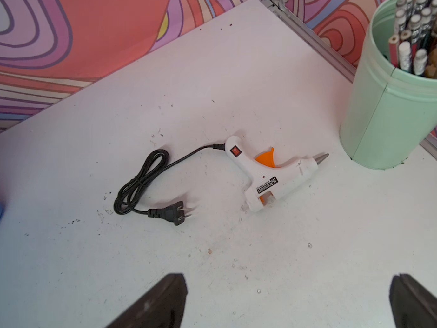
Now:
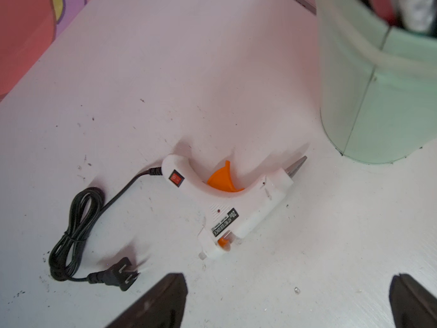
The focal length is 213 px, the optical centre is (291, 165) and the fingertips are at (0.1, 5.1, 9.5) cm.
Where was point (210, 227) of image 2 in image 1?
[255, 186]
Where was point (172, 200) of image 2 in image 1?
[223, 169]
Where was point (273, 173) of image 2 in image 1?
[306, 159]
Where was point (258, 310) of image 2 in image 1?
[278, 256]
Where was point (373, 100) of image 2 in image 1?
[382, 103]
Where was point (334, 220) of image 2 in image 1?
[342, 200]
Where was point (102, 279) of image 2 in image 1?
[160, 214]
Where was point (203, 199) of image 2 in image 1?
[253, 167]
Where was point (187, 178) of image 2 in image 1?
[243, 152]
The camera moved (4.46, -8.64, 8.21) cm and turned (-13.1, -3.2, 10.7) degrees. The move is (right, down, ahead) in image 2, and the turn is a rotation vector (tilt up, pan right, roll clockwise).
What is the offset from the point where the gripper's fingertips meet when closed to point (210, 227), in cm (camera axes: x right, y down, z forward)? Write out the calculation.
Match in image 1: (255, 186)
Lens distortion: small
With the camera's turn undone = (255, 186) rotated by (13.1, 3.2, -10.7) degrees = (267, 143)
Parallax in y = 143 - 227 = -84 px
Pixels from centre = 143 - 165 = -22 px
Depth = (focal length * move down - pixels from centre * move ahead) / parallax = (213 * (-8.64) - (-22) * 8.21) / (-84) = (-1840.32 - (-180.62)) / (-84) = -1659.7 / (-84) = 19.8 cm
Right of the camera ≈ -7.5 cm
Down from the camera ≈ 5.3 cm
From the fingertips = (right, down, depth) - fingertips = (-7.5, 5.3, 19.8) - (0.1, 5.1, 9.5) = (-7.6, 0.2, 10.3) cm
Is that point where the fingertips would close? no
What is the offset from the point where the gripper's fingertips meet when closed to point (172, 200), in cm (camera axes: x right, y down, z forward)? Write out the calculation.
Match in image 1: (223, 169)
Lens distortion: small
With the camera's turn undone = (223, 169) rotated by (13.1, 3.2, -10.7) degrees = (232, 132)
Parallax in y = 132 - 200 = -68 px
Pixels from centre = 132 - 165 = -33 px
Depth = (focal length * move down - pixels from centre * move ahead) / parallax = (213 * (-8.64) - (-33) * 8.21) / (-68) = (-1840.32 - (-270.93)) / (-68) = -1569.39 / (-68) = 23.1 cm
Right of the camera ≈ -12.9 cm
Down from the camera ≈ 3.5 cm
From the fingertips = (right, down, depth) - fingertips = (-12.9, 3.5, 23.1) - (0.1, 5.1, 9.5) = (-13.0, -1.6, 13.6) cm
Is that point where the fingertips would close? no
